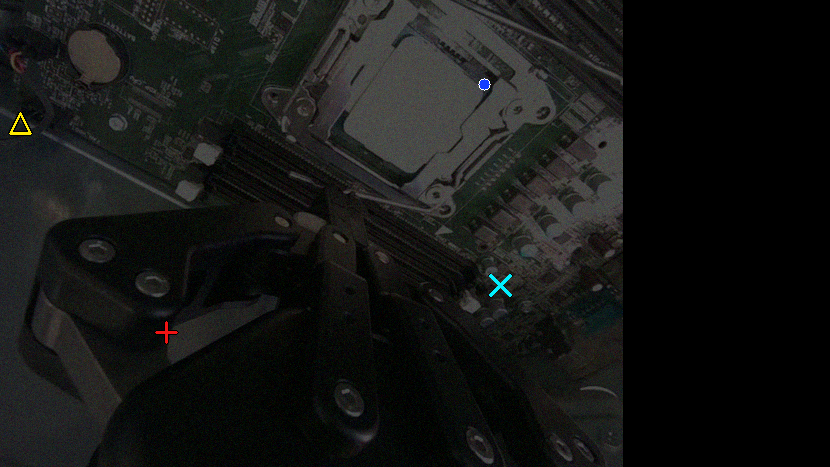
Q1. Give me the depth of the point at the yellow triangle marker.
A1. 16.0 centimeters.

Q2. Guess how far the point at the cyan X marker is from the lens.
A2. 20.8 centimeters.

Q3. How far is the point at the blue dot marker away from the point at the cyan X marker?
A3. 11.2 centimeters.

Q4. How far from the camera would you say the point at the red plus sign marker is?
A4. 7.1 centimeters.

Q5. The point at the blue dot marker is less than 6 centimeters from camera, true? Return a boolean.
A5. False

